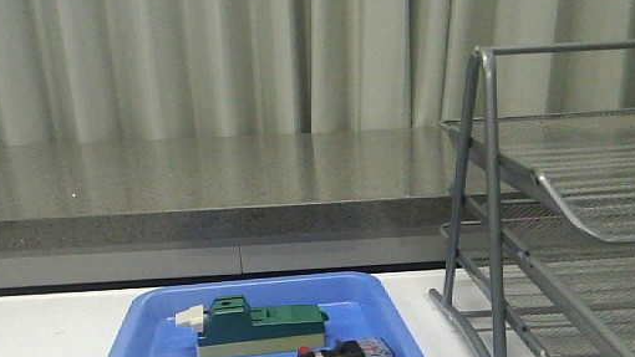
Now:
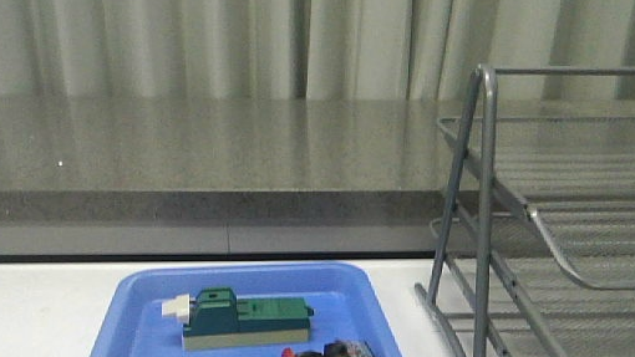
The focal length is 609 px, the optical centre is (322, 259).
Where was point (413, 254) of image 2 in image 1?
[427, 265]
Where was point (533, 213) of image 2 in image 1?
[541, 176]
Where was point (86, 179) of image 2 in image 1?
[98, 207]
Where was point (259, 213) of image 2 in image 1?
[269, 229]
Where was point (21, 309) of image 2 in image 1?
[36, 332]
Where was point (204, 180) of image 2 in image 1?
[214, 201]
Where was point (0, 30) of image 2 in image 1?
[14, 84]
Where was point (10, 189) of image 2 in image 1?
[24, 219]
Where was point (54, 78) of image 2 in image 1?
[67, 128]
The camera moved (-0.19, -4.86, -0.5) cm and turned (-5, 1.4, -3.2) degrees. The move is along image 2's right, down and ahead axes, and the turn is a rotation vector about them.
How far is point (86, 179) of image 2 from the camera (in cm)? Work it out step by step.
Match in image 1: (98, 207)
Lens distortion: small
Corrected for the turn = (98, 207) rotated by (5, -1.4, 3.2) degrees = (83, 139)
Disparity in y = 139 - 179 = -40 px
Pixels from centre = 139 - 259 = -120 px
Depth = (focal length * move down - pixels from centre * move ahead) / disparity = (609 * (-4.86) - (-120) * (-0.5)) / (-40) = (-2959.74 - 60) / (-40) = -3019.74 / (-40) = 75.5 cm
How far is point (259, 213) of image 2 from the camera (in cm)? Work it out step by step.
Match in image 1: (269, 229)
Lens distortion: small
Corrected for the turn = (269, 229) rotated by (5, -1.4, 3.2) degrees = (257, 172)
Disparity in y = 172 - 213 = -41 px
Pixels from centre = 172 - 259 = -87 px
Depth = (focal length * move down - pixels from centre * move ahead) / disparity = (609 * (-4.86) - (-87) * (-0.5)) / (-41) = (-2959.74 - 43.5) / (-41) = -3003.24 / (-41) = 73.2 cm
